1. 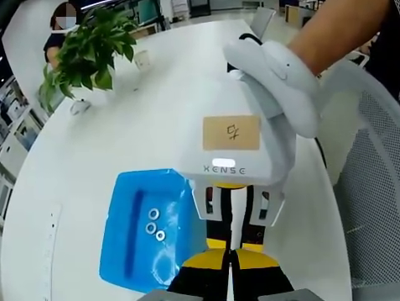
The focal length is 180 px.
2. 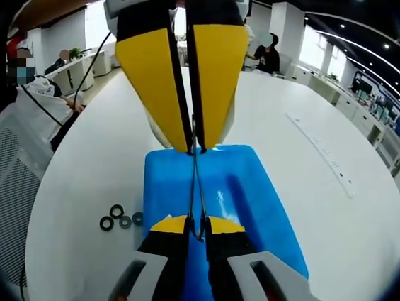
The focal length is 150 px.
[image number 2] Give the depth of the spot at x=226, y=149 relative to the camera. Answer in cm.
Approx. 16.9 cm.
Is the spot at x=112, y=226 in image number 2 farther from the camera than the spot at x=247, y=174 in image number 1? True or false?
True.
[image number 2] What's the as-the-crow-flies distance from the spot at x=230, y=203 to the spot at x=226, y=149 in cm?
Approx. 6.5 cm.
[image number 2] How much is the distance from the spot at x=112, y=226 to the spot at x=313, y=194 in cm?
Approx. 28.8 cm.
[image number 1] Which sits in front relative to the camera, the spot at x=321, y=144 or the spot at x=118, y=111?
The spot at x=321, y=144.
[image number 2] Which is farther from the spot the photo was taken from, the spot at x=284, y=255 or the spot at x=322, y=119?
The spot at x=322, y=119.
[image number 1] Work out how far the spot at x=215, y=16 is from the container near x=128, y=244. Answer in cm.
Approx. 609.1 cm.
